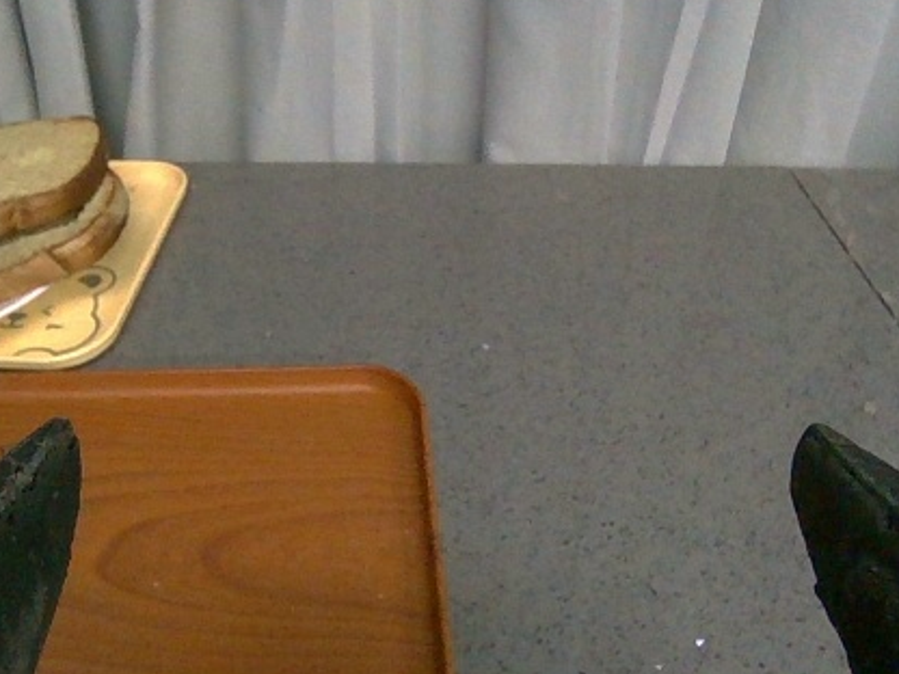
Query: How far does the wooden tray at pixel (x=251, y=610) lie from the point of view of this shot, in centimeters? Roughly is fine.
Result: roughly 35 cm
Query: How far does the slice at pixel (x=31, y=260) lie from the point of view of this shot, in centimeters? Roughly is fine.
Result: roughly 46 cm
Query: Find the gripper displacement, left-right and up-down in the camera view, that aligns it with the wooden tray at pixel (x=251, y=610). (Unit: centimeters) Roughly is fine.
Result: left 5 cm, down 23 cm
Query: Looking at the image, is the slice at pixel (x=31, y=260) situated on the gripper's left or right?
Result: left
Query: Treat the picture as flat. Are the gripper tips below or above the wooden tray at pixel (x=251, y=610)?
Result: above
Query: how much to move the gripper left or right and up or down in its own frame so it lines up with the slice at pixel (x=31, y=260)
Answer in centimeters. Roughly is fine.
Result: left 19 cm, down 16 cm
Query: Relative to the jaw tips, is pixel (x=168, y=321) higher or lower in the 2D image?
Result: higher
